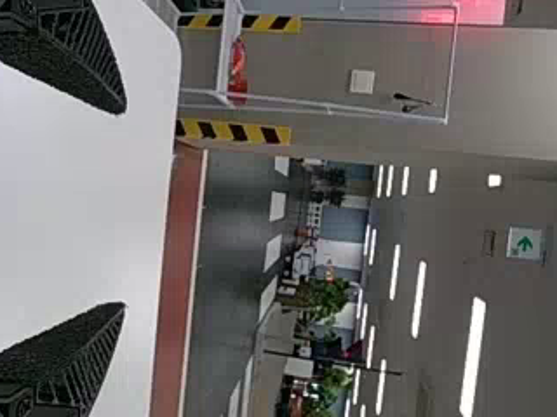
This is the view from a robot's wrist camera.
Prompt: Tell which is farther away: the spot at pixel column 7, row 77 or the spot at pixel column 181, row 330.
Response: the spot at pixel column 181, row 330

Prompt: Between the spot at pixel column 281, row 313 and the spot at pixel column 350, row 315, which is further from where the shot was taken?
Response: the spot at pixel column 350, row 315

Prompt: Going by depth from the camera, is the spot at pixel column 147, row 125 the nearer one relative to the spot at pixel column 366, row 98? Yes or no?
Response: yes

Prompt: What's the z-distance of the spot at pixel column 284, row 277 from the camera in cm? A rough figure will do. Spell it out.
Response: nine hundred fifty-three centimetres

